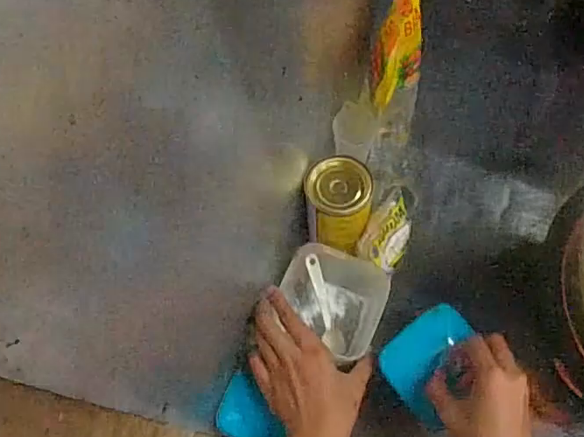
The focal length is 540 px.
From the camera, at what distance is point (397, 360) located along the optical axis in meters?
0.512

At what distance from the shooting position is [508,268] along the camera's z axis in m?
0.648

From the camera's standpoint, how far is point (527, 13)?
75.3 centimetres

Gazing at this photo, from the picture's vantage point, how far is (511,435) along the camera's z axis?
39.1 centimetres

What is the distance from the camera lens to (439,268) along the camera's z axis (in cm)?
65.7

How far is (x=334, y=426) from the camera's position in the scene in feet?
1.502
